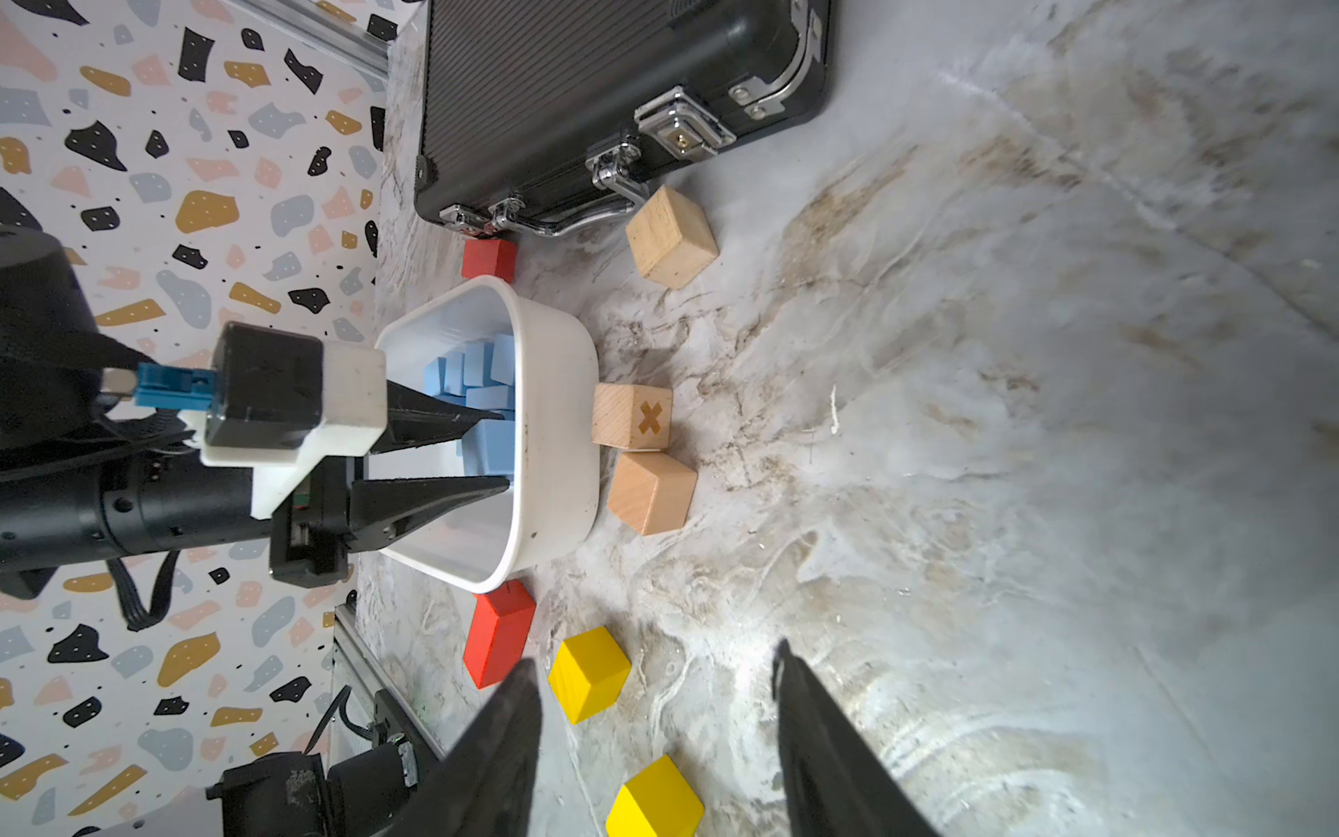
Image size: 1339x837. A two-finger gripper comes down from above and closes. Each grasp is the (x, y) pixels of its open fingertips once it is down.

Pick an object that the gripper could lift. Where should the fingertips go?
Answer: [[591, 727], [614, 608]]

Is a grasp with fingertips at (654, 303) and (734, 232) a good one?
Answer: Yes

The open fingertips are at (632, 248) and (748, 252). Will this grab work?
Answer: Yes

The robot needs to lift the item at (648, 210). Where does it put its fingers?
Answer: [[645, 289], [737, 246]]

